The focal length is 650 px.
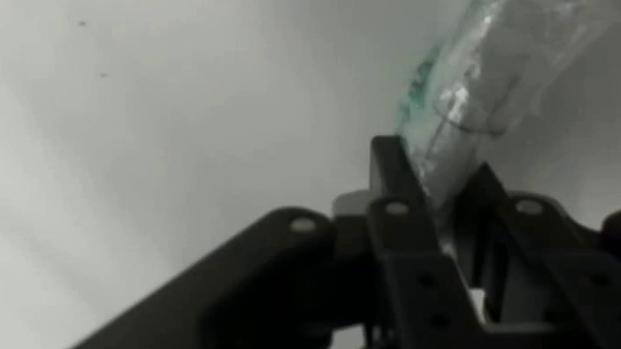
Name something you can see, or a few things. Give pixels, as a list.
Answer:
- clear plastic packet [477,80]

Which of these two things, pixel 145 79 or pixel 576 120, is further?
pixel 576 120

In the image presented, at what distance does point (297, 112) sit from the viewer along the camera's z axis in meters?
0.169

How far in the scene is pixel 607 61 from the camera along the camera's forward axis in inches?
6.82

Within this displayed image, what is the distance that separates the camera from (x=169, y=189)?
17.4cm

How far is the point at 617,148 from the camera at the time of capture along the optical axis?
0.610 ft

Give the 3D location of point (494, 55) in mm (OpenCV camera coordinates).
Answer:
(40, -26, 140)

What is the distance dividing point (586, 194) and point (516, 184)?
23mm

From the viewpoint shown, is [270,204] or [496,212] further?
[270,204]

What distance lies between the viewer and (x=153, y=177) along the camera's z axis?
0.172m

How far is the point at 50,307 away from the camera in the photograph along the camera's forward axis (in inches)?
7.35

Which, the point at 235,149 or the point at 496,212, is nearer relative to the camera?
the point at 496,212

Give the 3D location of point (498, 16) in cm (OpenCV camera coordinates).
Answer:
(4.1, -3.5, 14.0)

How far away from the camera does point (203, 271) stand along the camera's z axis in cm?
10.6

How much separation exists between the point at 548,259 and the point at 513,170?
0.086 metres

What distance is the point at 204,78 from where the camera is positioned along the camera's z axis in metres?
0.162
